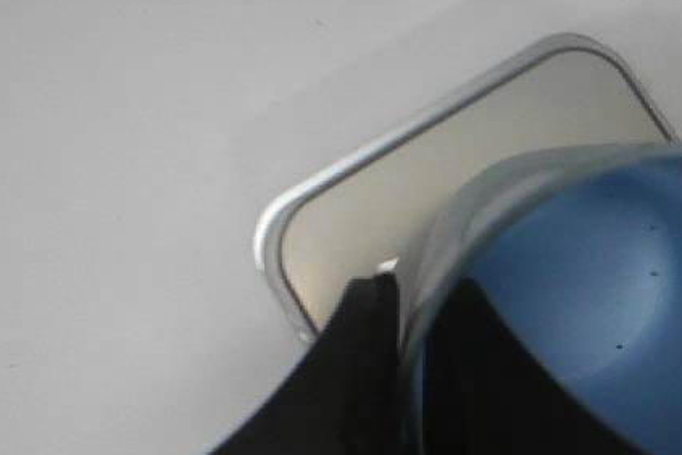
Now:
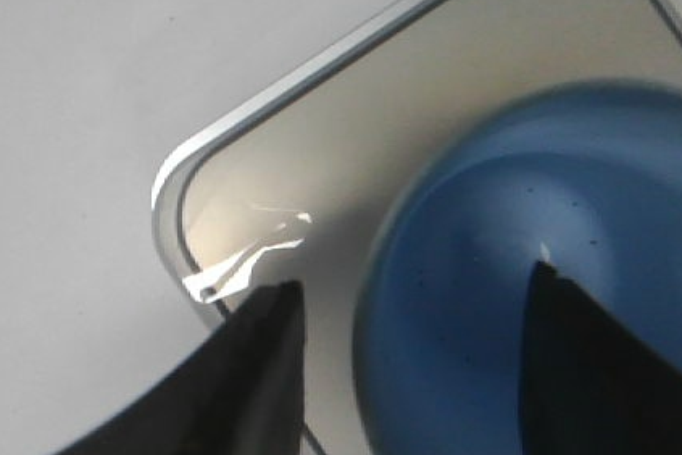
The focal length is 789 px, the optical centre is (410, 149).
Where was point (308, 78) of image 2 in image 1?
[381, 149]
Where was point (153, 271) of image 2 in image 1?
[250, 299]
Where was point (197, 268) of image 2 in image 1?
[292, 289]
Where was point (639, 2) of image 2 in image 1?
[631, 101]
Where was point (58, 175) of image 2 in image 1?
[182, 220]
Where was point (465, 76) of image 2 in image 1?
[499, 151]
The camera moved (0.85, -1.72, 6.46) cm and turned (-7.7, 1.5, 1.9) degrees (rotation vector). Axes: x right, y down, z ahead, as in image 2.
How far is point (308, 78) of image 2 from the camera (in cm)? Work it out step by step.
Match in image 1: (381, 149)
Lens distortion: small
Corrected for the turn = (381, 149) rotated by (7.7, -1.5, -1.9) degrees = (358, 44)
Shift in x = 358 - 308 = 50 px
Pixels from centre = 358 - 410 = -52 px
Depth = (focal length * move right - pixels from centre * move ahead) / shift = (789 * 0.85 - (-52) * 6.46) / 50 = (670.65 - (-335.92)) / 50 = 1006.57 / 50 = 20.1 cm
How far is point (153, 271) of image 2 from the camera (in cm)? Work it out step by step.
Match in image 1: (250, 299)
Lens distortion: small
Corrected for the turn = (250, 299) rotated by (7.7, -1.5, -1.9) degrees = (234, 197)
Shift in x = 234 - 153 = 81 px
Pixels from centre = 234 - 410 = -176 px
Depth = (focal length * move right - pixels from centre * move ahead) / shift = (789 * 0.85 - (-176) * 6.46) / 81 = (670.65 - (-1136.96)) / 81 = 1807.61 / 81 = 22.3 cm
